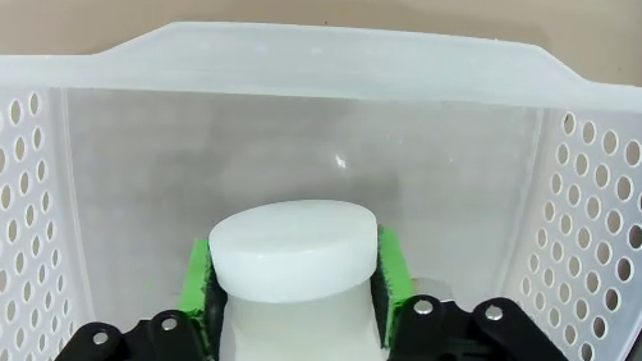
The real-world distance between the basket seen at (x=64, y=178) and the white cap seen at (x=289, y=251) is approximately 0.094 meters.
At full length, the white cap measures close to 0.048 meters.
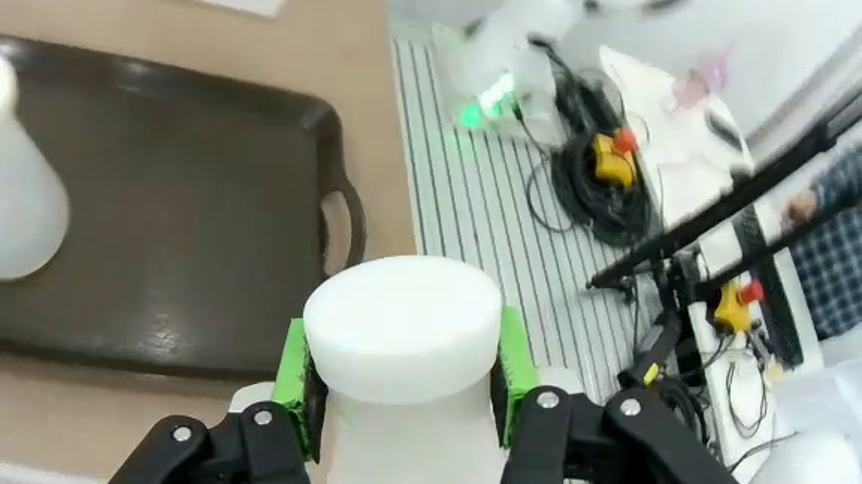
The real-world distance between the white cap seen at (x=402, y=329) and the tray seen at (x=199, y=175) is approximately 0.381 meters.
